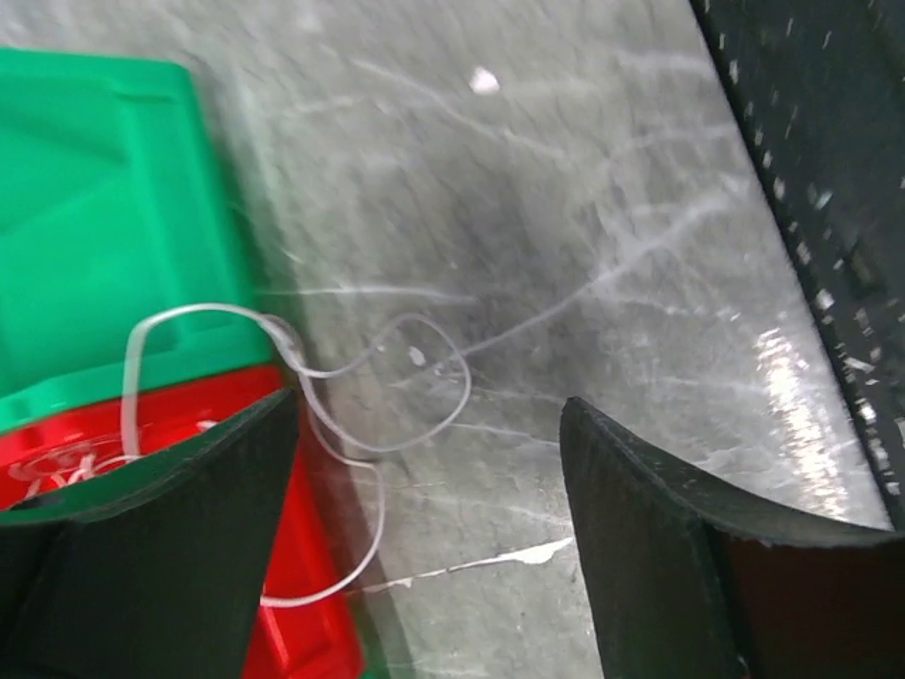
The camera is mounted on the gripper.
To set a cup down as far from the green plastic bin at column 118, row 234 as possible, which side of the image should it go on, right or left?
right
If this photo were cut into a left photo and a right photo, which one, left or right, would the green plastic bin at column 118, row 234 mostly be missing from?
right
